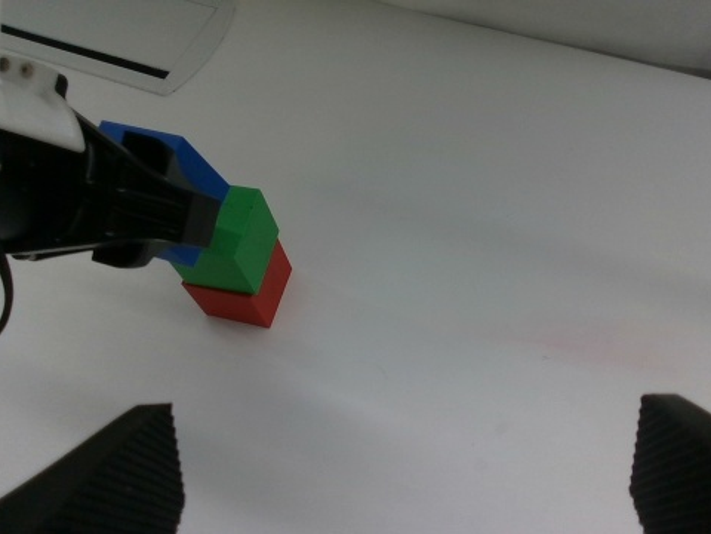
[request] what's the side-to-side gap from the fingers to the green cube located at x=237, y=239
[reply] left: 9.6 cm
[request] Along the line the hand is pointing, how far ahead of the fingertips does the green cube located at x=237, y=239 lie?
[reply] 28.0 cm
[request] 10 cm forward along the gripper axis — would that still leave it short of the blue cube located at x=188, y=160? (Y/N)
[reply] Y
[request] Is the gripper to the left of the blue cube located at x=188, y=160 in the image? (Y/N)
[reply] N
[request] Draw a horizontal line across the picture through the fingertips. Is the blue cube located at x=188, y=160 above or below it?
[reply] above
